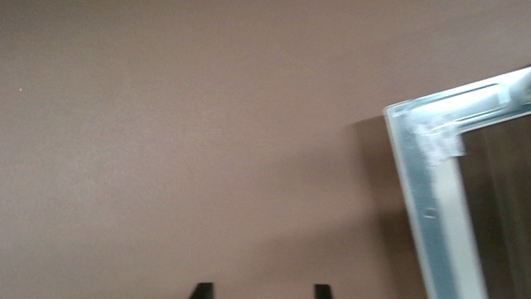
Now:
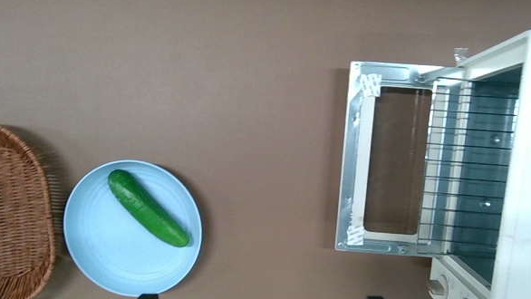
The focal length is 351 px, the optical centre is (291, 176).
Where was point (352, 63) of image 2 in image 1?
[390, 109]
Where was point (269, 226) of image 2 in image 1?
out of view
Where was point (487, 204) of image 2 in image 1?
out of view
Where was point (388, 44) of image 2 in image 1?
[431, 50]
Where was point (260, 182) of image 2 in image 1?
out of view
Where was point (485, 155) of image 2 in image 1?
out of view
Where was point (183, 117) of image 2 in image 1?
[108, 298]
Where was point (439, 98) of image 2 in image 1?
out of view
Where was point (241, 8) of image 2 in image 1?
[146, 71]
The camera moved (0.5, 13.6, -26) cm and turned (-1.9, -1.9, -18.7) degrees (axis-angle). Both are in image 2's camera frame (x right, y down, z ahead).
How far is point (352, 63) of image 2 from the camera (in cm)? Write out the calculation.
Same point in image 1: (390, 109)
Lens distortion: small
With the camera's turn undone = (390, 109) rotated by (1.9, 1.9, 18.7) degrees = (422, 134)
Shift in y = 134 - 63 = 71 px
Pixels from centre = 134 - 176 = -42 px
Depth = (focal length · move down - pixels from centre · move ahead) / shift = (351 · 13.6 - (-42) · (-26)) / 71 = (4773.6 - 1092) / 71 = 3681.6 / 71 = 51.9 cm
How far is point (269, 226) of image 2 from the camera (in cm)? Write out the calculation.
Same point in image 1: out of view, so can't triangulate
Depth by eye ≈ 58.1 cm
